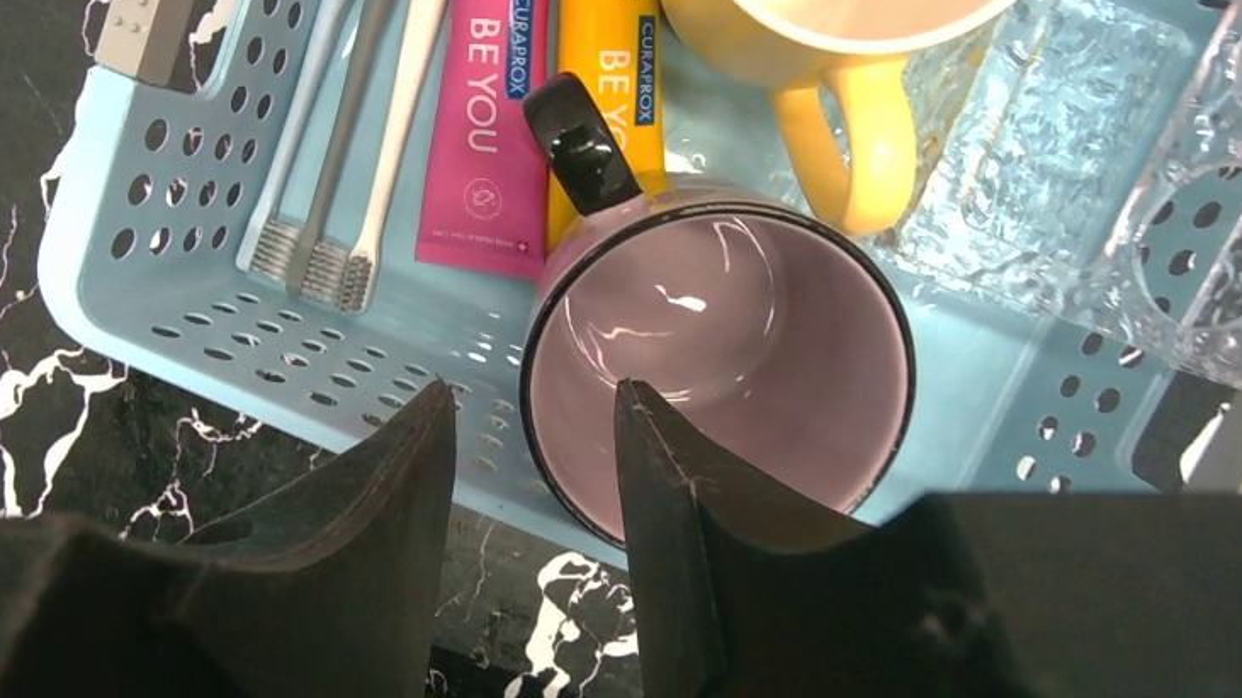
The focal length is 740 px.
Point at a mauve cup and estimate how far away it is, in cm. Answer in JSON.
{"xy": [716, 299], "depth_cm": 24.0}
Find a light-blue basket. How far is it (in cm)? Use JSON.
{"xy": [1040, 393], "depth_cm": 24.1}
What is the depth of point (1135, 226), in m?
0.167
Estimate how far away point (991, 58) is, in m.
0.162
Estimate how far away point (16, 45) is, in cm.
25.3
